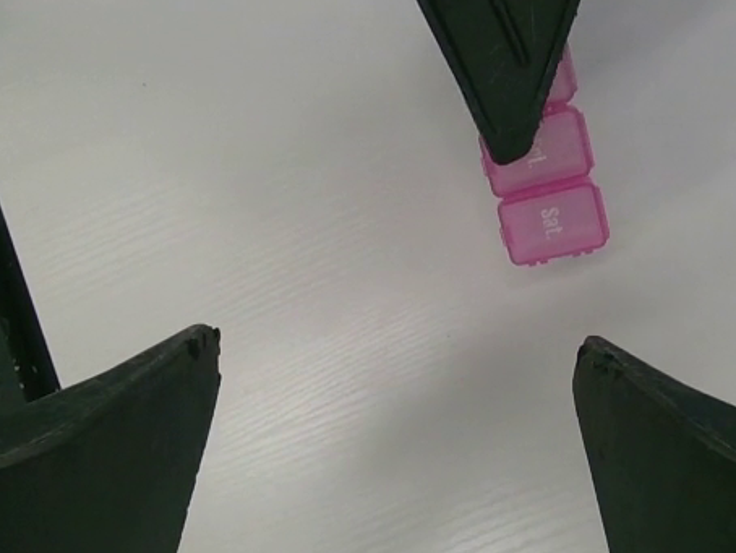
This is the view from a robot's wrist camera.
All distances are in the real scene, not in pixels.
The spot at (179,237) and the spot at (623,402) are 280 mm apart.
The camera sees the spot at (80,339) at a depth of 346 mm.
The spot at (590,394) sits 133 mm from the camera.
